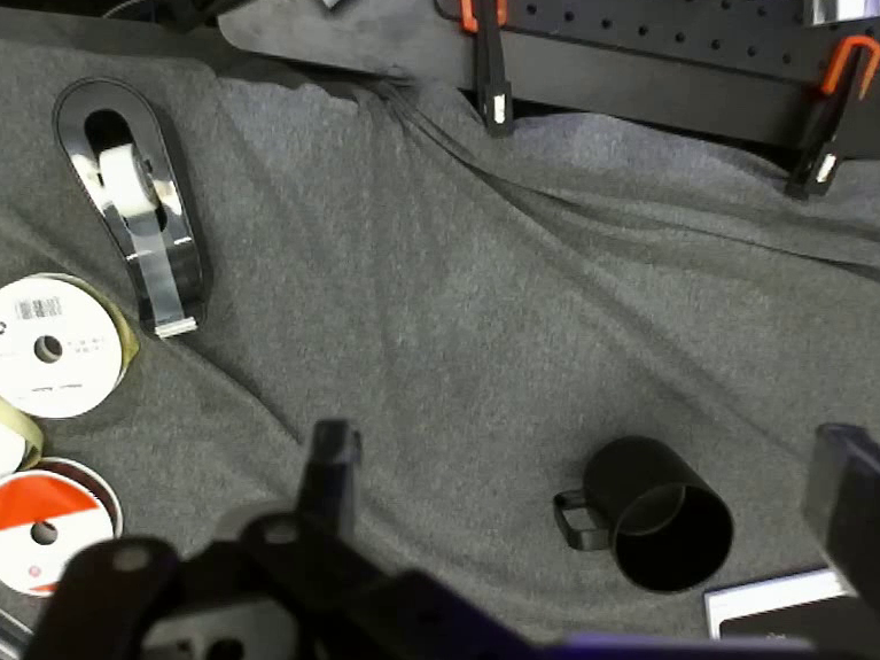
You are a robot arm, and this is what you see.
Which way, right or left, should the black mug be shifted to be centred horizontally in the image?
left
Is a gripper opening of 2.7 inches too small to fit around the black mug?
Yes.
